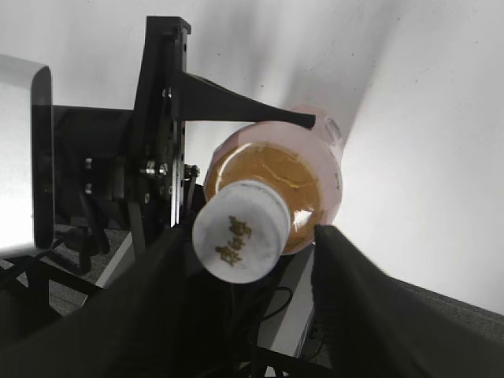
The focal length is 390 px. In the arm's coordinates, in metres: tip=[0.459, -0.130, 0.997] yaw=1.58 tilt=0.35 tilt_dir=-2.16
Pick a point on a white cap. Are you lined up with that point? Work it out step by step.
White cap: pixel (240, 230)
Spot straight below the gripper: (250, 255)
Offset right in the image ≈ -0.003 m
Offset up in the image ≈ 0.008 m
Image right, in the arm's axes = (cos(yaw), sin(yaw)) = (cos(1.58), sin(1.58)) = (-0.009, 1.000)
Image up, in the arm's axes = (-sin(yaw), cos(yaw)) = (-1.000, -0.009)
Move = offset right × image right + offset up × image up = -0.003 × (-0.009, 1.000) + 0.008 × (-1.000, -0.009) = (-0.008, -0.003) m
Target = tip + move = (0.459, -0.130) + (-0.008, -0.003) = (0.451, -0.133) m
Length of the move = √((-0.008)² + (-0.003)²) = 0.009 m
Lined up (within 0.02 m)? 0.009 < 0.02, so yes
